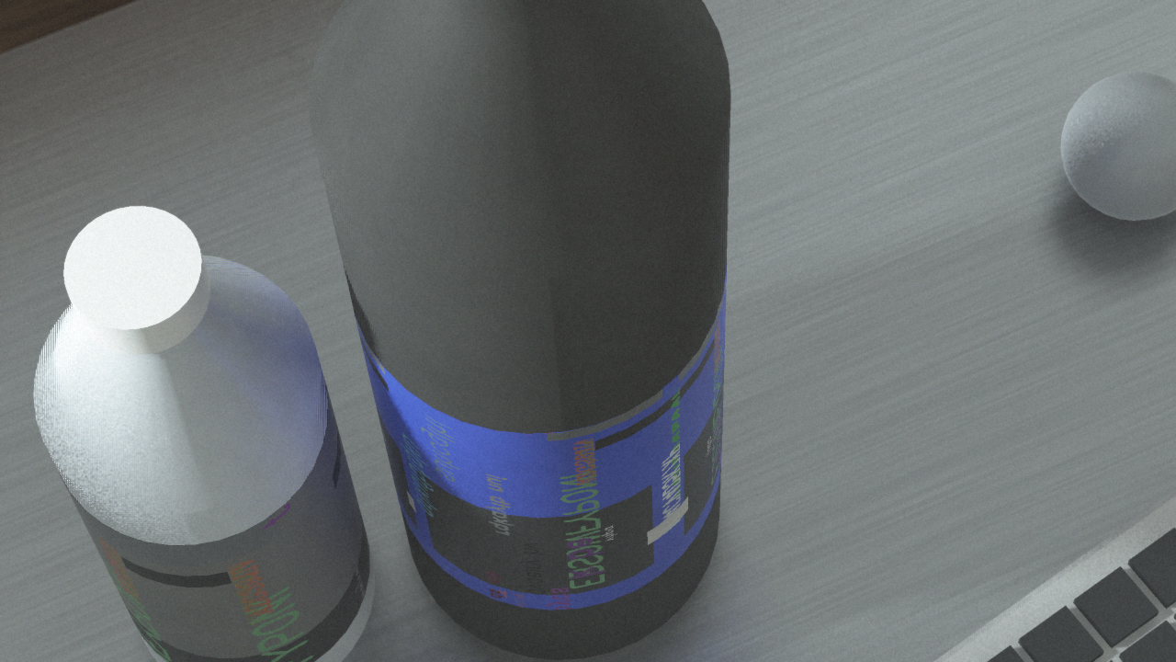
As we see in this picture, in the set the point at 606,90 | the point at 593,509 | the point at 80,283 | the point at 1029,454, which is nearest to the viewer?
the point at 606,90

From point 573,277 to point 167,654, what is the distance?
23.6 cm

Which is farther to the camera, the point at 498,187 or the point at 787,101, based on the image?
the point at 787,101

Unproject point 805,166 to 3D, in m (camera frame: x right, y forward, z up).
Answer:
(0.064, 0.862, 0.048)

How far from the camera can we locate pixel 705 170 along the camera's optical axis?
0.60 m

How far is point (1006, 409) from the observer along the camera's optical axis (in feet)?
2.71

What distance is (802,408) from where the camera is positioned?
2.719ft

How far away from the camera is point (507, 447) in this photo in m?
0.67

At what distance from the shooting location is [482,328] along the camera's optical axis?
0.61 meters

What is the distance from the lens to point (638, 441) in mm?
679

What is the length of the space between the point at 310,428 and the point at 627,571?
0.351 ft

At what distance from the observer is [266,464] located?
0.67 meters

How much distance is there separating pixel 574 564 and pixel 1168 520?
173mm

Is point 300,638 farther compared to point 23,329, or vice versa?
point 23,329

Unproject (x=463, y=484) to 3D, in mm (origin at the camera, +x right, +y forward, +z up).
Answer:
(-30, 697, -37)

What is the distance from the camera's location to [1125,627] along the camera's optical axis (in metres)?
0.78

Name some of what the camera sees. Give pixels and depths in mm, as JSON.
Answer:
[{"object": "ball", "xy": [1124, 145], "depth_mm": 817}]

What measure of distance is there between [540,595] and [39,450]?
16.7 cm
